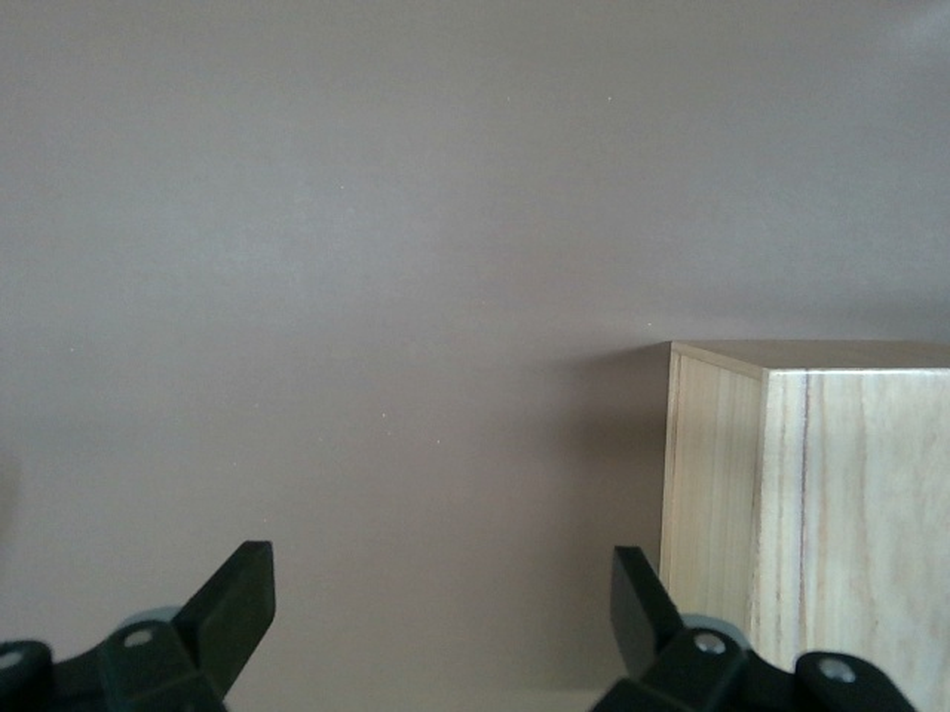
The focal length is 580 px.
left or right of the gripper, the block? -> right
